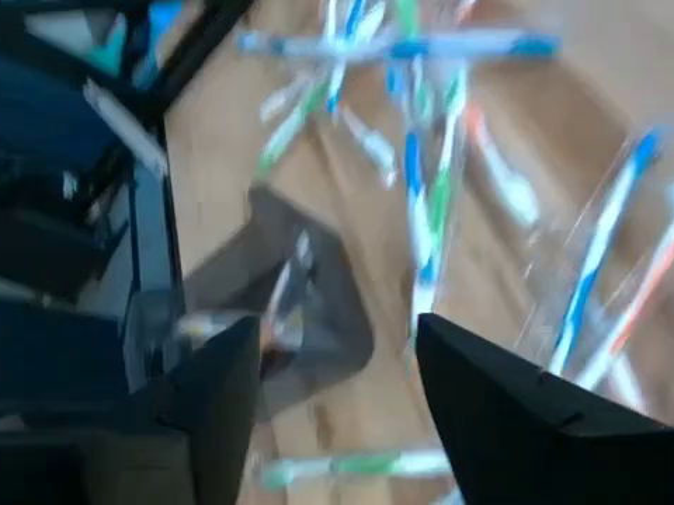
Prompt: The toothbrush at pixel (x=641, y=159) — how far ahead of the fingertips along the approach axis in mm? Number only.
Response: 136

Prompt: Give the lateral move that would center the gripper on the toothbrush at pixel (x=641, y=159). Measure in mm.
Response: right: 162

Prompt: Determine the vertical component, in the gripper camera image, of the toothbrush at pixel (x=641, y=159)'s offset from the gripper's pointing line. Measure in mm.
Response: up: 19

